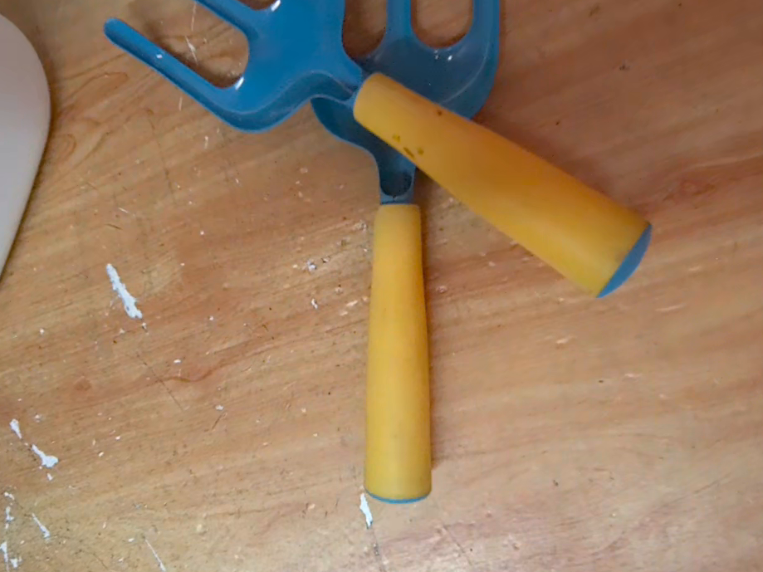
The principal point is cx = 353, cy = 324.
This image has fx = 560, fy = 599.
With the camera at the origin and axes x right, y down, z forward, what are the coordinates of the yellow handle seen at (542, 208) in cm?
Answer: (5.9, -2.9, 16.7)
